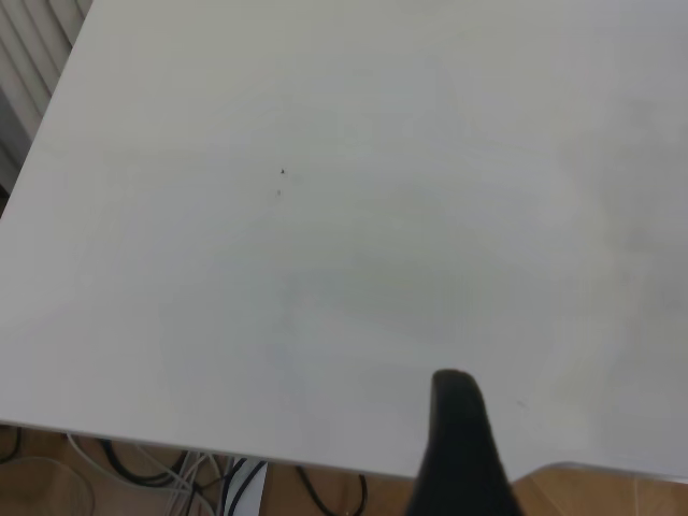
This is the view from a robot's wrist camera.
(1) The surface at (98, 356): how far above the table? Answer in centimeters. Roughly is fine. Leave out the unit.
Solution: 0
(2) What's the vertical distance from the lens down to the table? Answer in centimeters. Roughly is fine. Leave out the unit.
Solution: 47
